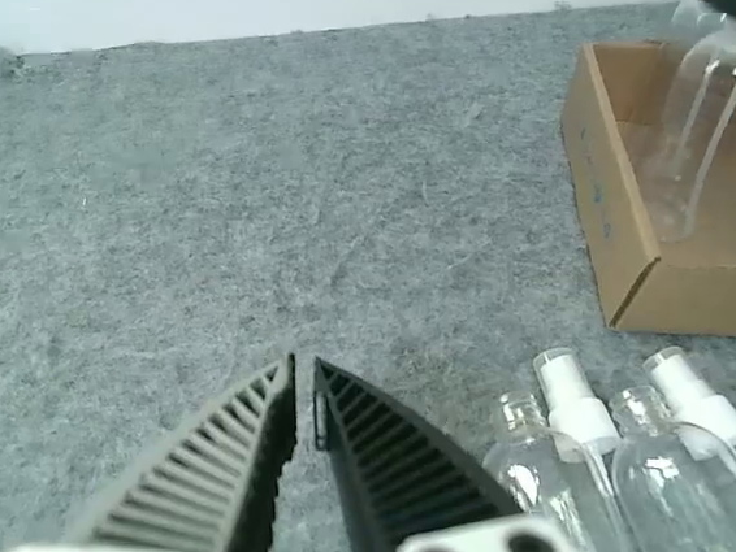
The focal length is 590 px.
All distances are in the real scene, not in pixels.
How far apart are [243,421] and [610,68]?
34.3cm

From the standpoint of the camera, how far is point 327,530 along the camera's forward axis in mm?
233

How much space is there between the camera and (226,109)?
398 millimetres

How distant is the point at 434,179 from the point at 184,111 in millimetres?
181

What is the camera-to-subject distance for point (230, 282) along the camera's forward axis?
30.6 centimetres

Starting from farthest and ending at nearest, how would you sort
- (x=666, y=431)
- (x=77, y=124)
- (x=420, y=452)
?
1. (x=77, y=124)
2. (x=666, y=431)
3. (x=420, y=452)

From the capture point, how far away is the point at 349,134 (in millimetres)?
379

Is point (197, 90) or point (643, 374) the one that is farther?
point (197, 90)

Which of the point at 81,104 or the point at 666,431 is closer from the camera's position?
the point at 666,431

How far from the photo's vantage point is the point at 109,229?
333mm

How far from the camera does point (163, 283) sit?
1.008 ft

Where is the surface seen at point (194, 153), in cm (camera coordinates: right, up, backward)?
(-10.9, 7.7, -36.8)

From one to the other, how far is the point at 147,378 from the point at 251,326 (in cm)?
5.4

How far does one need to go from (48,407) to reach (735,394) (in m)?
0.304

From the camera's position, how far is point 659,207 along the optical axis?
345 mm

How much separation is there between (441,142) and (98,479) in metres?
0.267

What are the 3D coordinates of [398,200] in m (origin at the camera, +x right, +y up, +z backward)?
(0.018, 0.044, -0.340)

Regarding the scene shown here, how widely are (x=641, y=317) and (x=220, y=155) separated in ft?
0.839

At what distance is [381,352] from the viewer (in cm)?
27.9

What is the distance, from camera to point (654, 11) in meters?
0.483

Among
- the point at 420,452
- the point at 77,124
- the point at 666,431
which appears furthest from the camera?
the point at 77,124

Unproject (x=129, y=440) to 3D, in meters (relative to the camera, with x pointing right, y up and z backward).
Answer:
(-0.105, -0.073, -0.258)
